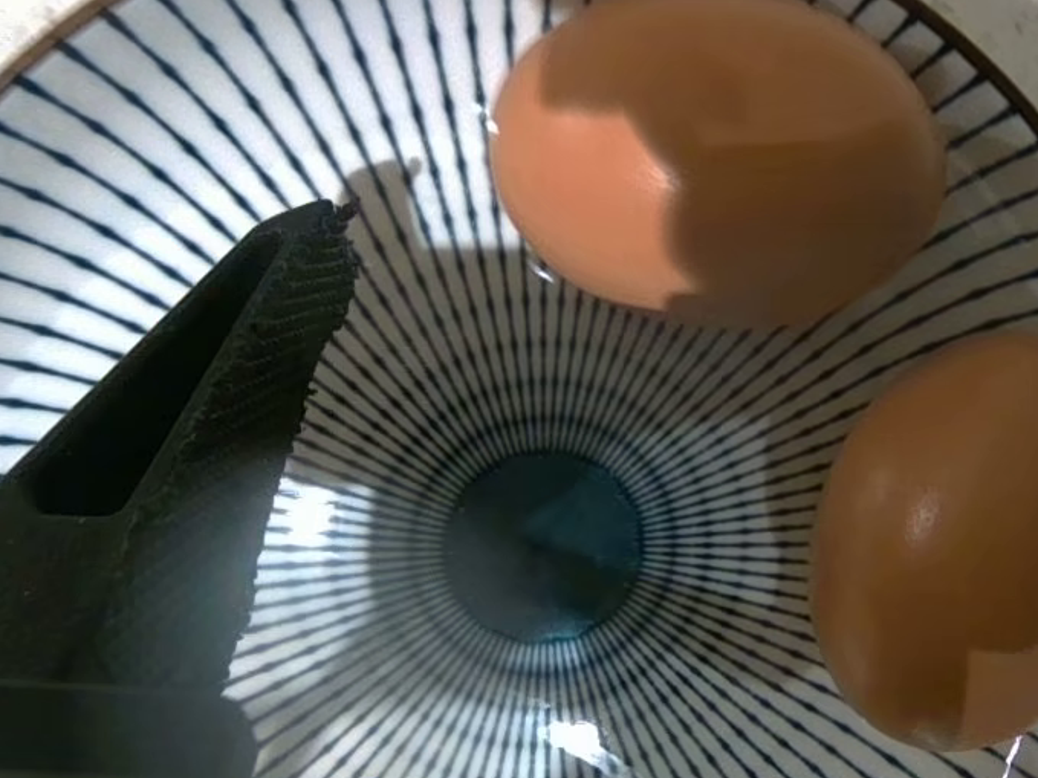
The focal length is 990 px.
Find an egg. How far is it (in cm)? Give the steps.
Location: (980, 523)
Edges: (981, 337), (981, 745)
Span in pixels = 745 − 337 = 408 px
True span ≈ 5.4 cm
Depth = focal length × true span / span in pixels = 990 × 5.4 / 408 = 13.1 cm
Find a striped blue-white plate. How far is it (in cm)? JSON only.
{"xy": [416, 709], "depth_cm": 15.4}
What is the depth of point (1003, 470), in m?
0.126
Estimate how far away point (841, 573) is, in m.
0.131
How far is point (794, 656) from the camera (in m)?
0.163
